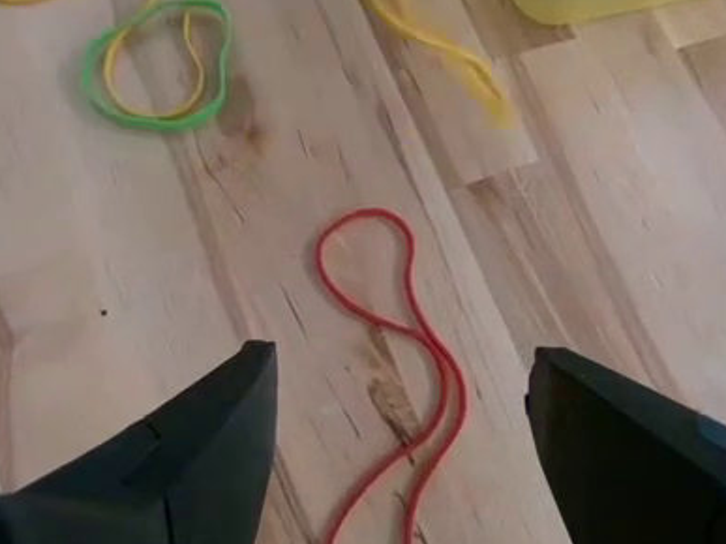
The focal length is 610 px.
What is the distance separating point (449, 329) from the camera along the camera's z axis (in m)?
0.217

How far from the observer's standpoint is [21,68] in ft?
0.735

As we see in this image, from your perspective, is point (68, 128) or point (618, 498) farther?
point (68, 128)

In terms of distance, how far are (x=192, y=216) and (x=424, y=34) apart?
0.406 ft

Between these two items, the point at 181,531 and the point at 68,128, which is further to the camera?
the point at 68,128

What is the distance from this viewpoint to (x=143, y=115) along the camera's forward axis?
22.5 centimetres

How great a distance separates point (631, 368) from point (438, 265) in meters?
0.079

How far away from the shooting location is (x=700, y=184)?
25.0cm

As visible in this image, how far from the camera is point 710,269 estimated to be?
23.9cm

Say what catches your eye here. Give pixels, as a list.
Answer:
- green band [158,59]
- red band [456,392]

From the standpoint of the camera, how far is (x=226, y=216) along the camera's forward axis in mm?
218

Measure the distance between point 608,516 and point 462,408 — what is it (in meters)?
0.130

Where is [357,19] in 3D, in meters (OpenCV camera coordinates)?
(-0.002, -0.105, 0.251)

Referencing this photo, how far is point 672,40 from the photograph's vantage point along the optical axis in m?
0.272

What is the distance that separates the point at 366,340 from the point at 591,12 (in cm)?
17.2

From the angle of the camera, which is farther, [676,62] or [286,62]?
[676,62]

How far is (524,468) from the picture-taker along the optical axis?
20.6 centimetres

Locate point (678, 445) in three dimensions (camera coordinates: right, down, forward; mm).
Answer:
(35, 19, 68)
